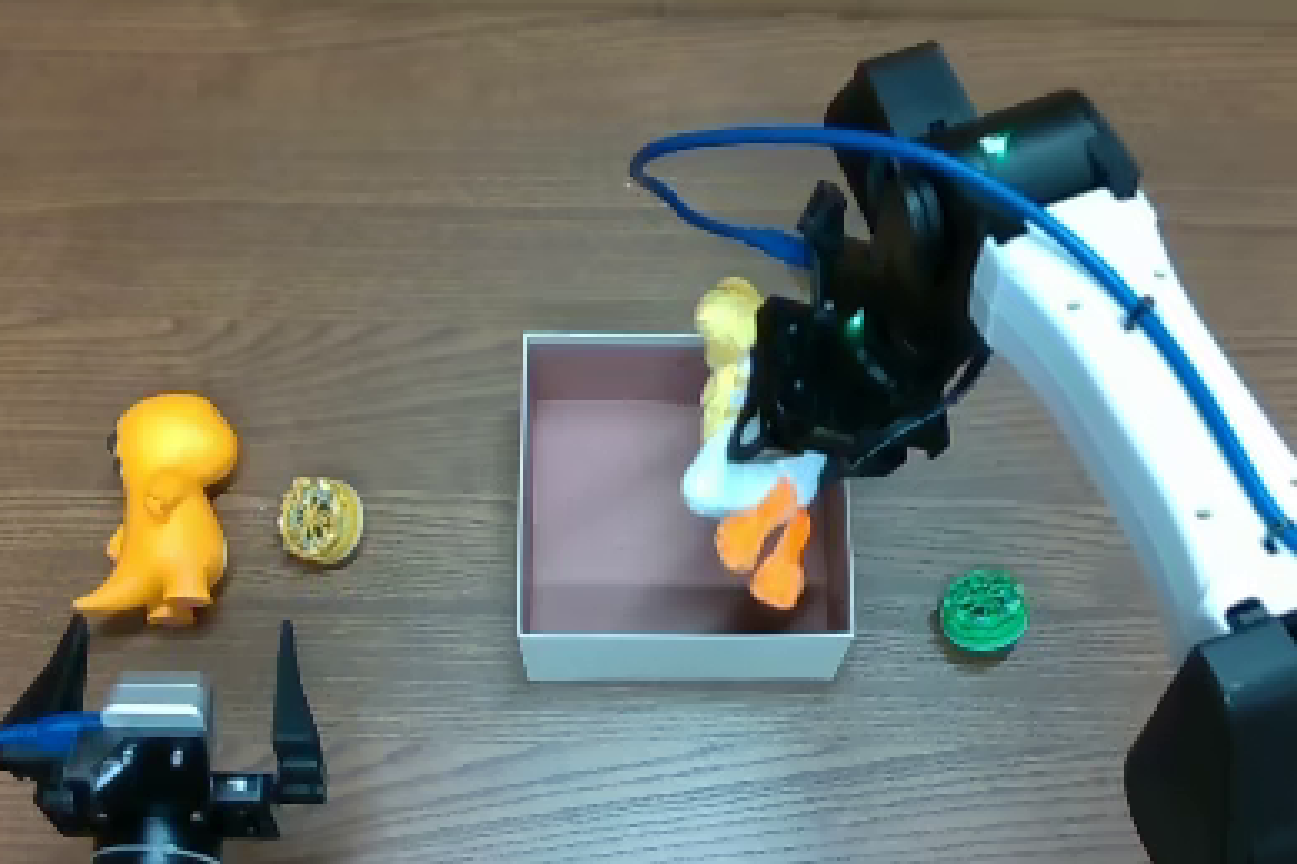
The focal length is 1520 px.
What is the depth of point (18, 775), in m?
0.711
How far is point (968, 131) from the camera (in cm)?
58.9
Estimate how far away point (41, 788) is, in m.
0.679
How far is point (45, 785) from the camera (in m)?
0.680
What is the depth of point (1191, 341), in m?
0.536
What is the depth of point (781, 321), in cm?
72.9
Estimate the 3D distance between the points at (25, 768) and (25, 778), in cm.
1.5
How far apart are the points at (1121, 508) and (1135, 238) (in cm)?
10.0
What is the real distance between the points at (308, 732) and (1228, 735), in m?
0.415
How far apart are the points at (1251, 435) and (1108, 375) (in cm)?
5.2
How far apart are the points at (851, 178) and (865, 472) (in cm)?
15.1
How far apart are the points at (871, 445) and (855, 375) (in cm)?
4.5
